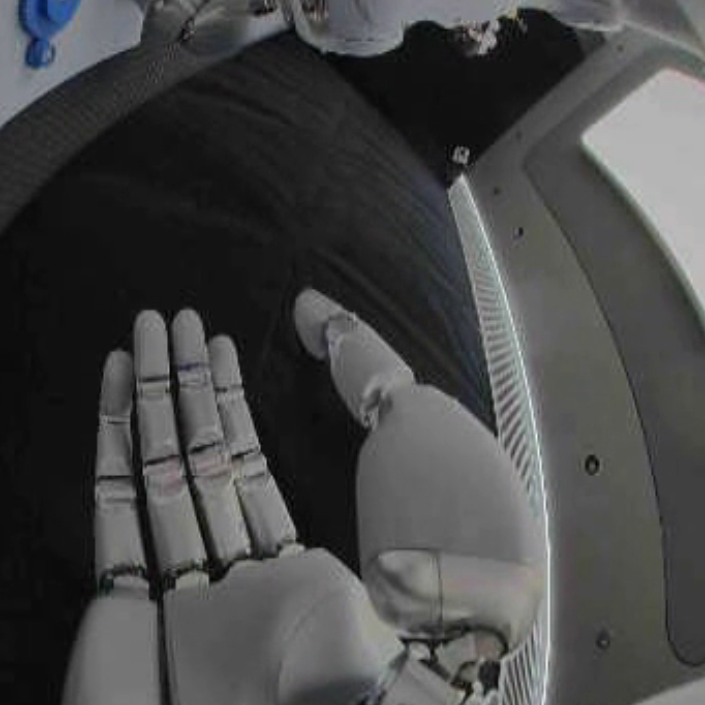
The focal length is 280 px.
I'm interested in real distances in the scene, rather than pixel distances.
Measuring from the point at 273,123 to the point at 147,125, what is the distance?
0.622 metres

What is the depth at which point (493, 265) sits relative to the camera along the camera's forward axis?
2157 mm

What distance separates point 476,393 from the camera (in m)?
1.589

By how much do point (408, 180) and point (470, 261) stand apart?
78.0cm

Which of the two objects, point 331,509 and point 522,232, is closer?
point 331,509

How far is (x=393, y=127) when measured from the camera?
246.1 cm

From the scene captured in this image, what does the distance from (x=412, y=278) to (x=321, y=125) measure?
894mm

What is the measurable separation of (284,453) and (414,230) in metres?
1.499

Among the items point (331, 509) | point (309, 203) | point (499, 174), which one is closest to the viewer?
point (331, 509)

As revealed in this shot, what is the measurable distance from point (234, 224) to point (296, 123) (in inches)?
32.71

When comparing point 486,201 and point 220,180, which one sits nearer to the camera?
point 220,180

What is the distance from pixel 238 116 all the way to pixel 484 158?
8.279 feet

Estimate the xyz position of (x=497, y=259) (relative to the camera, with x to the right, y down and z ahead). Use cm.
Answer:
(119.0, -62.0, 213.9)

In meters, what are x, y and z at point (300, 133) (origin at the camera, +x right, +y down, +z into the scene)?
(-0.231, -0.912, 1.285)

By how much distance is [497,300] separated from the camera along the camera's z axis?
2028mm

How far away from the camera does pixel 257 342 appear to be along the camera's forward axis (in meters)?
0.709

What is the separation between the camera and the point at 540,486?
1.238 meters

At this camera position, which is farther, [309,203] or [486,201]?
[486,201]

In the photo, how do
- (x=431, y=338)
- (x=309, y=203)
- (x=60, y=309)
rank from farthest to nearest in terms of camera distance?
1. (x=431, y=338)
2. (x=309, y=203)
3. (x=60, y=309)

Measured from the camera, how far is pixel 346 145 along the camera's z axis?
5.139 feet

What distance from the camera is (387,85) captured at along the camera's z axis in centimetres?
224.1

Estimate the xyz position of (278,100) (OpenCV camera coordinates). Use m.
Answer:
(-0.356, -1.120, 1.289)

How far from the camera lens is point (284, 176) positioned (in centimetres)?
105.9
